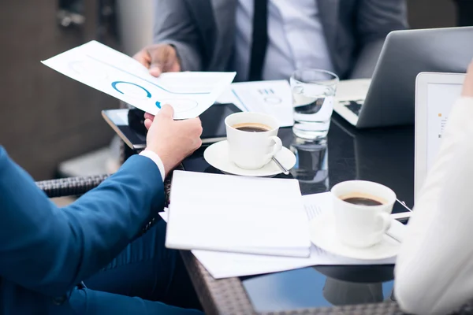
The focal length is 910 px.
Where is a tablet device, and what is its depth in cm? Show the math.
Position in the image: (138, 130)
Opposite edges: (109, 125), (239, 111)
Apparent size = sqrt((239 - 109)**2 + (125 - 111)**2) = 131 px
Physical size ~ 22.0 cm
Depth = focal length * physical size / apparent size = 910 * 22.0 / 131 = 152.8 cm
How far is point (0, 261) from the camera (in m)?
1.15
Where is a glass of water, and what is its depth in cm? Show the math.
Position in the image: (313, 102)
Opposite edges: (310, 139), (315, 69)
Apparent size = sqrt((315 - 310)**2 + (139 - 69)**2) = 70 px
Physical size ~ 11.8 cm
Depth = focal length * physical size / apparent size = 910 * 11.8 / 70 = 153.4 cm
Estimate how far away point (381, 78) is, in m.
1.49
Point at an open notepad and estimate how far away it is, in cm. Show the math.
Position in the image: (236, 215)
Opposite edges: (170, 207), (307, 223)
Apparent size = sqrt((307 - 170)**2 + (223 - 207)**2) = 138 px
Physical size ~ 18.9 cm
Depth = focal length * physical size / apparent size = 910 * 18.9 / 138 = 124.6 cm
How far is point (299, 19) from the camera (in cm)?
203.0
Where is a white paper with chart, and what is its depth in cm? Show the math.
Position in the image: (140, 82)
Opposite edges: (42, 61), (216, 98)
Apparent size = sqrt((216 - 42)**2 + (98 - 61)**2) = 178 px
Physical size ~ 29.1 cm
Depth = focal length * physical size / apparent size = 910 * 29.1 / 178 = 148.8 cm
